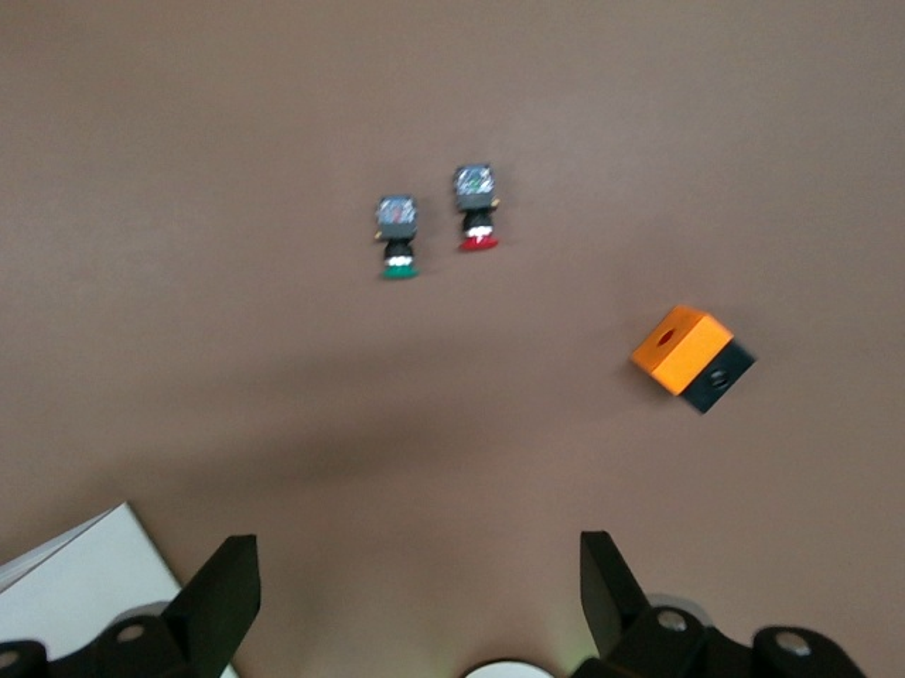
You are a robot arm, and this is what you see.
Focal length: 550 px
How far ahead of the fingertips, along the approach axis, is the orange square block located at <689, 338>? approx. 332 mm
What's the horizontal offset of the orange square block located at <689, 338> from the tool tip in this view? right: 225 mm
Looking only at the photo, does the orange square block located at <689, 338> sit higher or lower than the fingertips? higher
